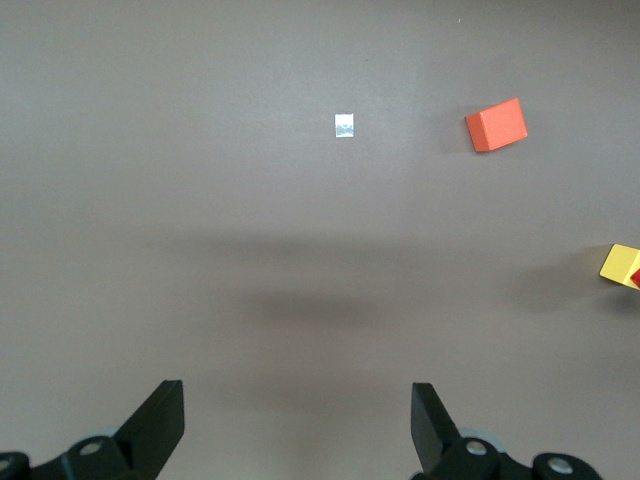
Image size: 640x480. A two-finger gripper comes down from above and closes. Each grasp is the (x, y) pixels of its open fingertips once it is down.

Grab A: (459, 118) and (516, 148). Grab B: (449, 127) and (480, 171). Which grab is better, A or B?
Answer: A

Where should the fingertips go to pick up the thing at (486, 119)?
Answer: [[484, 102], [503, 148]]

